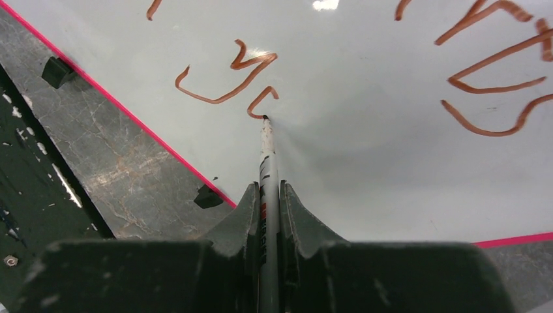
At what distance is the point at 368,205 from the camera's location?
0.667ft

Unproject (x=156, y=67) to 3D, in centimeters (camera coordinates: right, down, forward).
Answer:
(-7.7, -5.8, 18.2)

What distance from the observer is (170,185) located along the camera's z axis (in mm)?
273

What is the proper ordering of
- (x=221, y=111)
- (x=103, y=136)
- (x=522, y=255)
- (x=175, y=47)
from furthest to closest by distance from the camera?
(x=522, y=255)
(x=103, y=136)
(x=221, y=111)
(x=175, y=47)

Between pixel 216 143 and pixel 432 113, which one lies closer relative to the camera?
pixel 432 113

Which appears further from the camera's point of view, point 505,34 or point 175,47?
point 175,47

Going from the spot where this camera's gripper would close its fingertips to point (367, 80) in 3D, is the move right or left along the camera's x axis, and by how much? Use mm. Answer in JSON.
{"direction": "right", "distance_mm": 49}

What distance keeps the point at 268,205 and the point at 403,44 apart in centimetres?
9.5

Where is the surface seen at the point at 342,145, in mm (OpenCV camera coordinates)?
(42, -8, 175)

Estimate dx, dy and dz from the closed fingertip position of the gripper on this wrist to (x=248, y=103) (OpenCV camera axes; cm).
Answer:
(-1.5, -5.1, 2.8)

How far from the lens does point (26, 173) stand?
246 mm

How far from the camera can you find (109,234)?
27.6cm

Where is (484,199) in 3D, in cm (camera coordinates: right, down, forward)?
(12.5, 2.5, 16.8)

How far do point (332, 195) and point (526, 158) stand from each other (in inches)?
4.42

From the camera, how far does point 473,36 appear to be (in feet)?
0.384

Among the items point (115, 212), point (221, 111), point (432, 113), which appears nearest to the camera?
point (432, 113)

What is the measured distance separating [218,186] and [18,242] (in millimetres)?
194

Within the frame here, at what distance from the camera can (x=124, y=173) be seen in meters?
0.262

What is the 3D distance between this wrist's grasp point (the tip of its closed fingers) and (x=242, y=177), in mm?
82

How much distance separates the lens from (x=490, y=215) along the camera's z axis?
174 mm

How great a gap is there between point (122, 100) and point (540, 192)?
0.275 metres

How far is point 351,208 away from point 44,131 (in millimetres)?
265

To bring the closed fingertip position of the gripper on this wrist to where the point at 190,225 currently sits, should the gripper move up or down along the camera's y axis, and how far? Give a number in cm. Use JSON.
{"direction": "down", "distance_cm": 5.3}

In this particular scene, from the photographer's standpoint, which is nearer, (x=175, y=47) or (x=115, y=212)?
(x=175, y=47)

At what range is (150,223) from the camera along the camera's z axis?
0.915ft

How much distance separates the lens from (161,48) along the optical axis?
0.562 feet

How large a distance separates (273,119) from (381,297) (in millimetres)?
156
